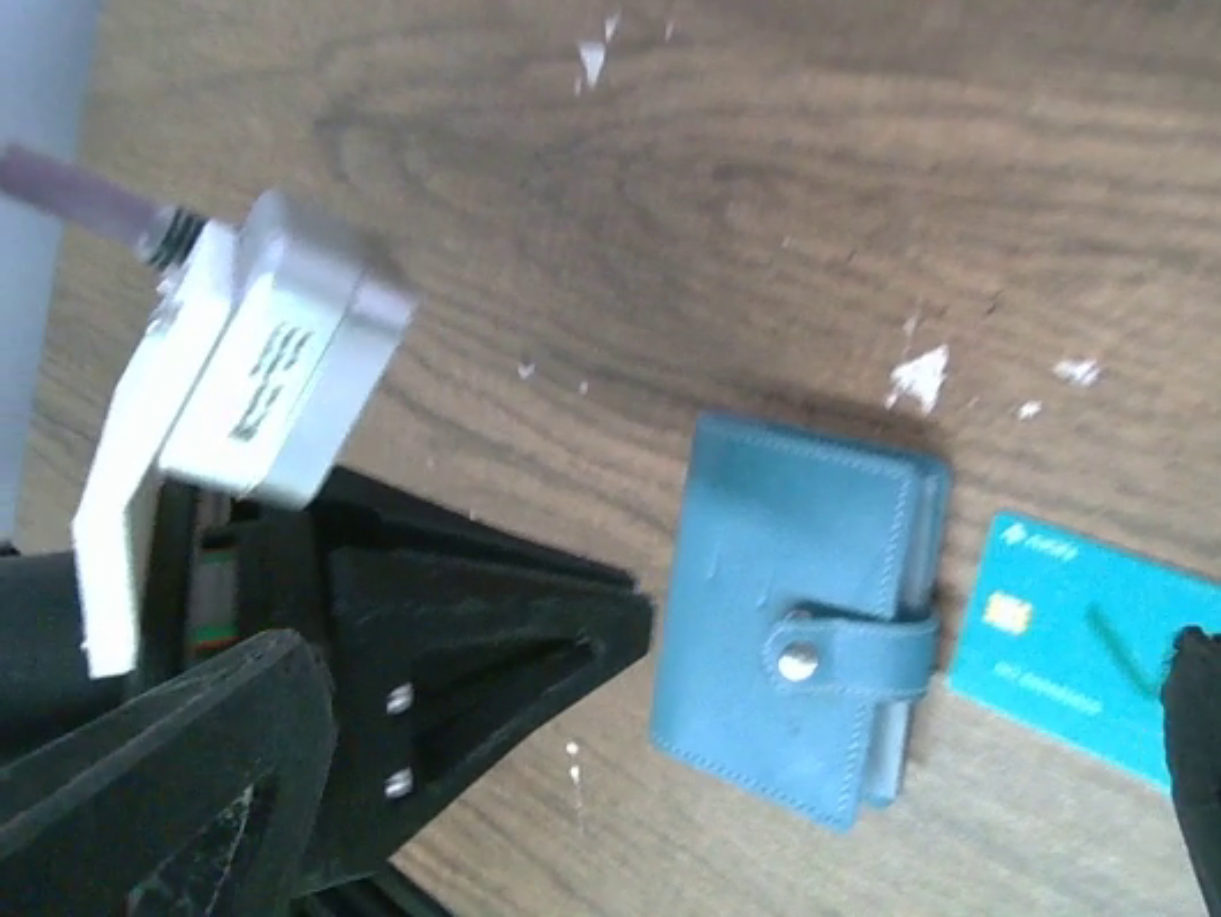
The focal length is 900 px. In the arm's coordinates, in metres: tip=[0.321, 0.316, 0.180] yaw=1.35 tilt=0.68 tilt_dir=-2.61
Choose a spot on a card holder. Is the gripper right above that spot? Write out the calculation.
Card holder: pixel (800, 618)
Going straight down, the gripper lands at: (1048, 514)
Gap right in the image ≈ -0.064 m
Gap up in the image ≈ -0.031 m
Image right, in the arm's axes = (cos(yaw), sin(yaw)) = (cos(1.35), sin(1.35)) = (0.219, 0.976)
Image up, in the arm's axes = (-sin(yaw), cos(yaw)) = (-0.976, 0.219)
Move = gap right * image right + gap up * image up = -0.064 * (0.219, 0.976) + (-0.031) * (-0.976, 0.219) = (0.016, -0.069) m
Target = tip + move = (0.321, 0.316) + (0.016, -0.069) = (0.337, 0.247) m
Distance to move = sqrt(0.016^2 + (-0.069)^2) = 0.071 m
Lined up (within 0.02 m)? 0.071 >= 0.02, so no
